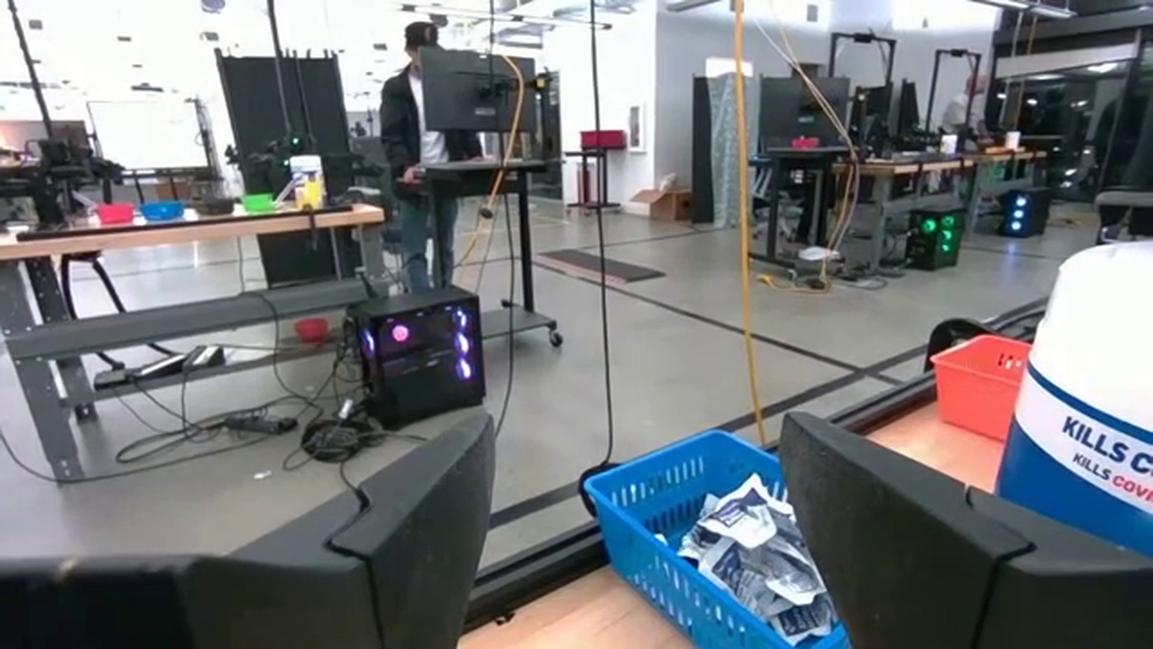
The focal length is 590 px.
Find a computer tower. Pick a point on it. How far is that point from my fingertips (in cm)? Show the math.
Where the fingertips would meet: at (635, 432), depth ≈ 11.0 cm
Computer tower: at (418, 327), depth ≈ 217.7 cm
Forward = object depth − fingertip depth = 217.7 − 11.0 = 206.7 cm
Right of the fingertips ≈ -61.6 cm
Down from the fingertips ≈ -3.0 cm
Distance = √(forward² + right² + down²) = √(206.7² + (-61.6)² + (-3.0)²) = 215.7 cm
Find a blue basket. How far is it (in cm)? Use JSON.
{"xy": [651, 493], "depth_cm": 35.2}
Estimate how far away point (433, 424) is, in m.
2.164
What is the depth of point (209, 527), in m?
1.606
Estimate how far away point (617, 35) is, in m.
5.094
